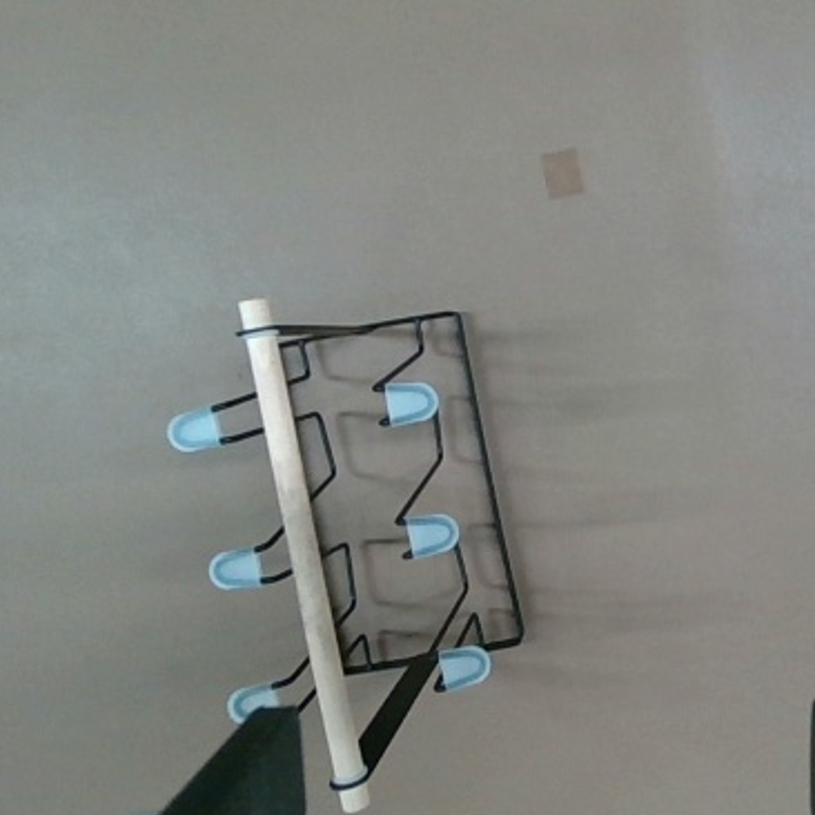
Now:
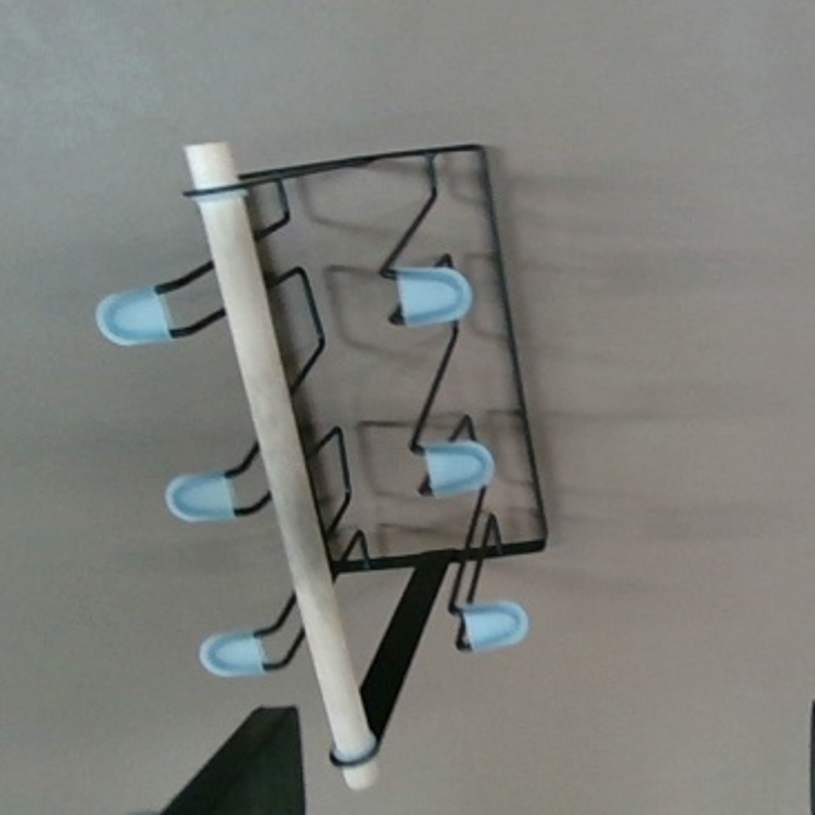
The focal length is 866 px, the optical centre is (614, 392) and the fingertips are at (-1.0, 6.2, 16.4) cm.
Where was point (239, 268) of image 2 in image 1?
[271, 382]
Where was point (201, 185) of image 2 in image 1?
[248, 327]
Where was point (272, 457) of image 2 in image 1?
[291, 522]
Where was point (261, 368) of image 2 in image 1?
[285, 455]
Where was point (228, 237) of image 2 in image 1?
[265, 362]
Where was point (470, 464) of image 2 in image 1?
[442, 531]
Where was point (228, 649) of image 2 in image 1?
[249, 700]
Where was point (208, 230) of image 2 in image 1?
[251, 358]
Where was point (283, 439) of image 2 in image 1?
[299, 508]
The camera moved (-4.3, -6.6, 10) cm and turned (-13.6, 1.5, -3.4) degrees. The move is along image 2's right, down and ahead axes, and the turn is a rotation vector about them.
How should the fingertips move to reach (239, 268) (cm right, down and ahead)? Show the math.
In image 1: (271, 382)
Lens distortion: small
With the camera's turn undone = (271, 382) rotated by (13.6, -1.5, 3.4) degrees = (239, 148)
Parallax in y = 148 − 268 = -120 px
Pixels from centre = 148 − 392 = -244 px
Depth = (focal length × move down − pixels from centre × move ahead) / parallax = (866 × (-6.6) − (-244) × 10) / (-120) = (-5715.6 − (-2440)) / (-120) = -3275.6 / (-120) = 27.3 cm
Right of the camera = (x − centre x) × depth / focal length = (239 − 614) × 27.3 / 866 = -11.8 cm
Down from the camera = (y − centre y) × depth / focal length = (268 − 392) × 27.3 / 866 = -3.9 cm
From the fingertips = (right, down, depth) − fingertips = (-11.8, -3.9, 27.3) − (-1.0, 6.2, 16.4) = (-10.8, -10.1, 10.9) cm
Between the fingers? no
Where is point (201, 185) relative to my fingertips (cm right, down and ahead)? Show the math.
In image 1: (248, 327)
Lens distortion: small
With the camera's turn undone = (248, 327) rotated by (13.6, -1.5, 3.4) degrees = (212, 86)
Parallax in y = 86 − 185 = -99 px
Pixels from centre = 86 − 392 = -306 px
Depth = (focal length × move down − pixels from centre × move ahead) / parallax = (866 × (-6.6) − (-306) × 10) / (-99) = (-5715.6 − (-3060)) / (-99) = -2655.6 / (-99) = 26.8 cm
Right of the camera ≈ -13.0 cm
Down from the camera ≈ -6.5 cm
From the fingertips = (right, down, depth) − fingertips = (-13.0, -6.5, 26.8) − (-1.0, 6.2, 16.4) = (-12.0, -12.7, 10.4) cm
Between the fingers? no
